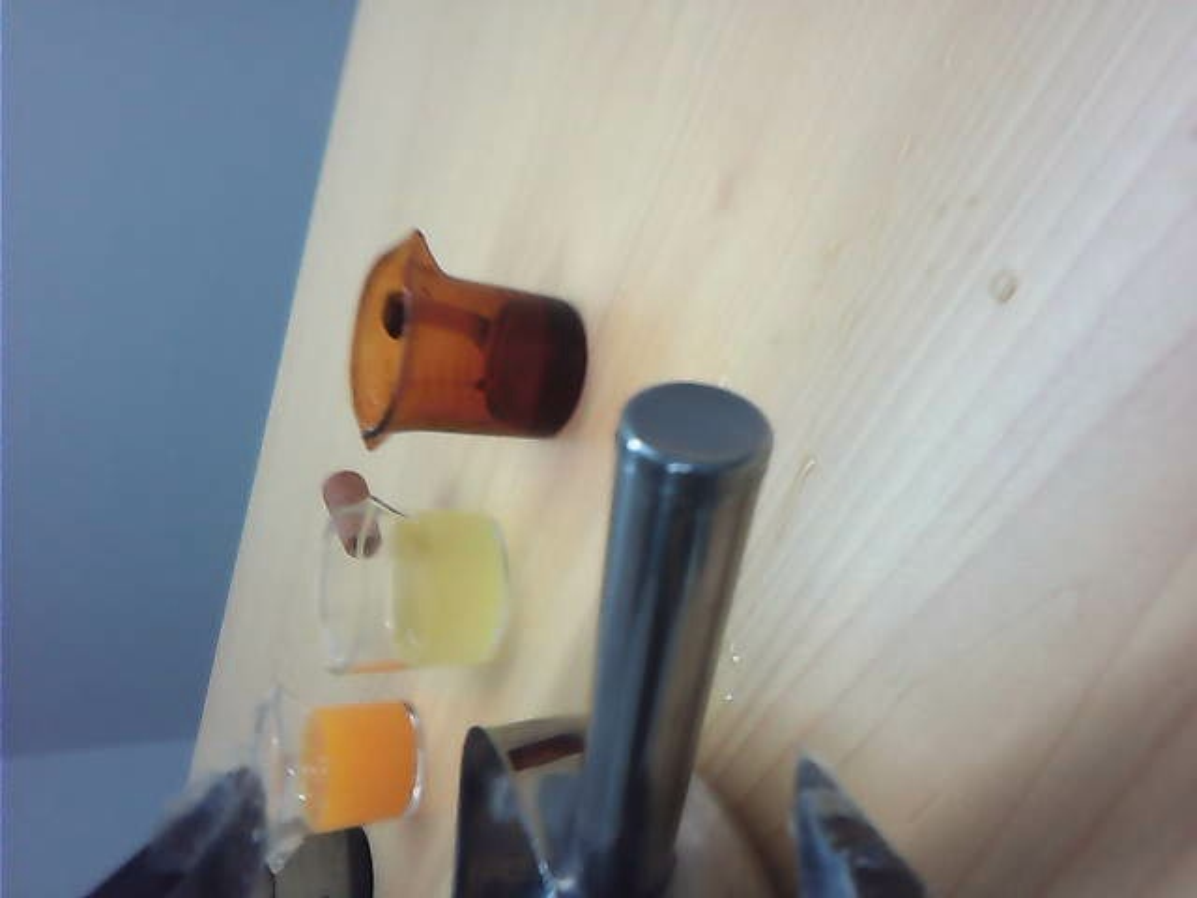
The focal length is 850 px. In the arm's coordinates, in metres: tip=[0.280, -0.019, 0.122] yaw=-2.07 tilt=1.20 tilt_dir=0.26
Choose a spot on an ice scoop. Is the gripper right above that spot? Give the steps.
Ice scoop: at (646, 618)
Spot straight below the gripper: (1040, 737)
Offset right in the image ≈ -0.002 m
Offset up in the image ≈ 0.017 m
Image right, in the arm's axes = (cos(yaw), sin(yaw)) = (cos(-2.07), sin(-2.07)) = (-0.479, -0.878)
Image up, in the arm's axes = (-sin(yaw), cos(yaw)) = (0.878, -0.479)
Move = offset right * image right + offset up * image up = -0.002 * (-0.479, -0.878) + 0.017 * (0.878, -0.479) = (0.016, -0.006) m
Target = tip + move = (0.280, -0.019) + (0.016, -0.006) = (0.296, -0.025) m
Length of the move = sqrt(0.016^2 + (-0.006)^2) = 0.017 m
Lined up (within 0.02 m)? 0.017 < 0.02, so yes
